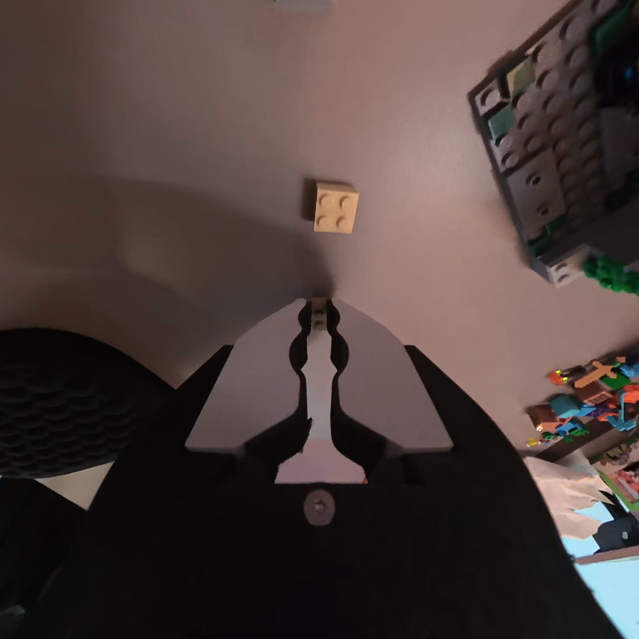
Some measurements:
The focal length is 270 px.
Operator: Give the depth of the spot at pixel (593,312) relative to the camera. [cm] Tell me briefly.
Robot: Depth: 17.1 cm.
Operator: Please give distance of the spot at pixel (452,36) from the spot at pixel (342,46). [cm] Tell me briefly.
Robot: Roughly 3.4 cm in a straight line.
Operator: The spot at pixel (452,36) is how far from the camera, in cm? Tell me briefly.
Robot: About 8.2 cm from the camera.
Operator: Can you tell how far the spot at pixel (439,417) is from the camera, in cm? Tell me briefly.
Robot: Roughly 7.1 cm.
